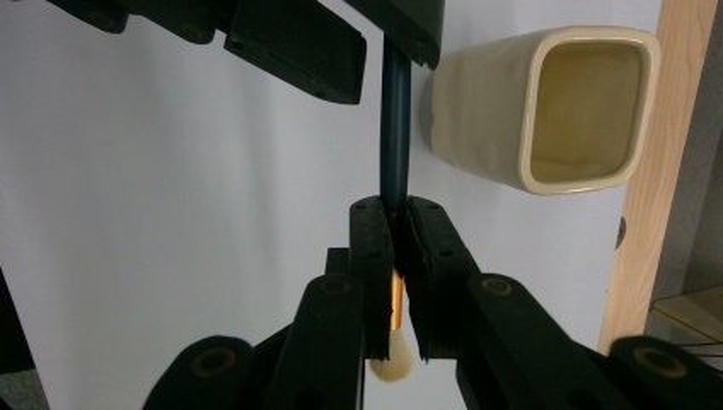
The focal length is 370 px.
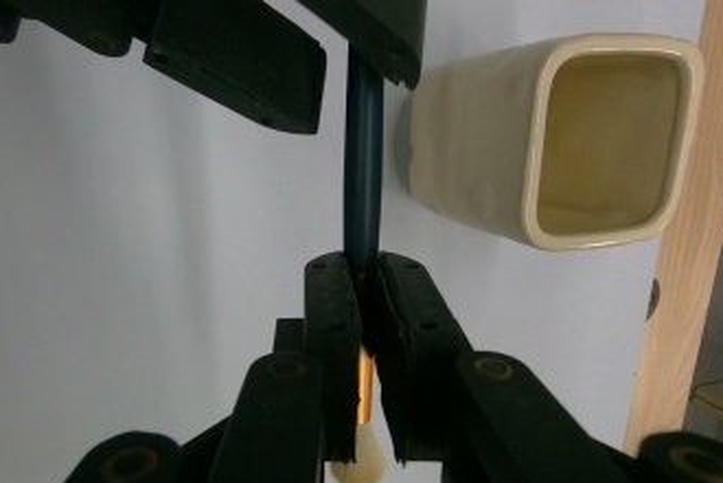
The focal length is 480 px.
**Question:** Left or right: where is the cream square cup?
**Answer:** right

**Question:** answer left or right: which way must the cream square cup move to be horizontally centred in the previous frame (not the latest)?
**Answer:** left

